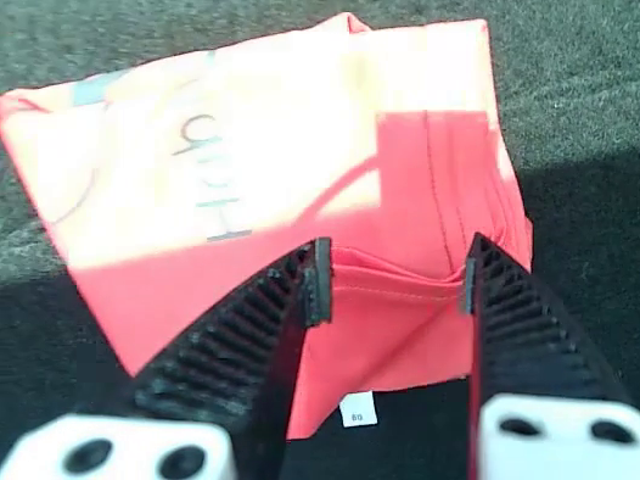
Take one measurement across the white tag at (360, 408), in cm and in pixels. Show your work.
Actual size ≈ 1.5 cm
Edges: (340, 412), (374, 407)
Apparent size = sqrt((374 - 340)^2 + (412 - 407)^2) = 34 px
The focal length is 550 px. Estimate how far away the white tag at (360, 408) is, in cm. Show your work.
Depth = focal length * actual size / apparent size = 550 * 1.5 / 34 = 24.3 cm
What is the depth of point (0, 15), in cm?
21.8
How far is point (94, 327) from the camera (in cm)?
24.5
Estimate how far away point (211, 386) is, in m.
0.09
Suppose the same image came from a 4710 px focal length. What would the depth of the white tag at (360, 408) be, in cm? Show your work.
Depth = focal length * actual size / apparent size = 4710 * 1.5 / 34 = 207.8 cm
